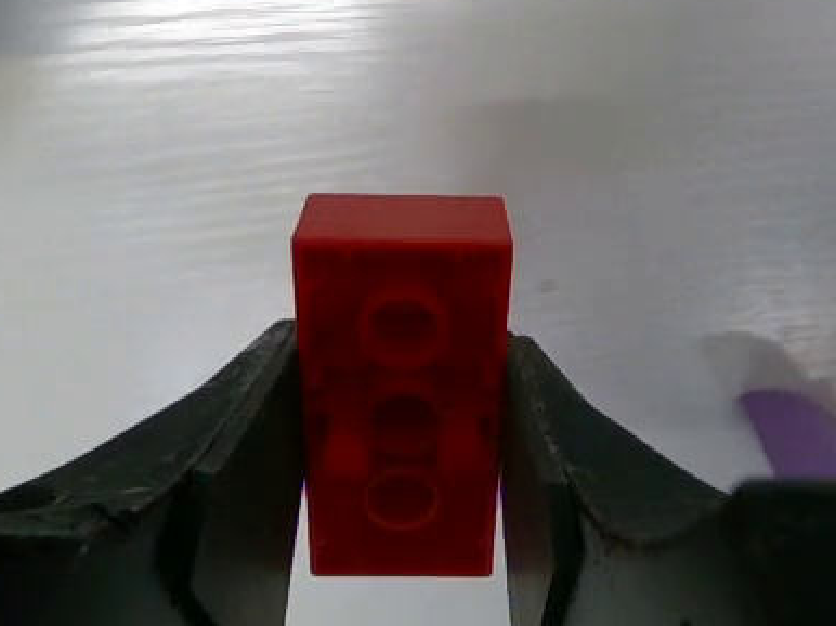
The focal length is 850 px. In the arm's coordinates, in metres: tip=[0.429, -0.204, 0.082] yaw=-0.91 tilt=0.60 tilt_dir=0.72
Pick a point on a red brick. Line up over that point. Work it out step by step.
Red brick: at (401, 397)
Where the gripper would land: (402, 347)
Offset right in the picture ≈ 0.001 m
Offset up in the picture ≈ 0.000 m
Picture right, in the arm's axes = (cos(yaw), sin(yaw)) = (cos(-0.91), sin(-0.91)) = (0.614, -0.790)
Picture up, in the arm's axes = (-sin(yaw), cos(yaw)) = (0.790, 0.614)
Move = offset right × picture right + offset up × picture up = 0.001 × (0.614, -0.790) + 0.000 × (0.790, 0.614) = (0.001, -0.001) m
Target = tip + move = (0.429, -0.204) + (0.001, -0.001) = (0.430, -0.205) m
Distance to move = √(0.001² + (-0.001)²) = 0.001 m
Lined up before moving (within 0.02 m)? 0.001 < 0.02, so yes
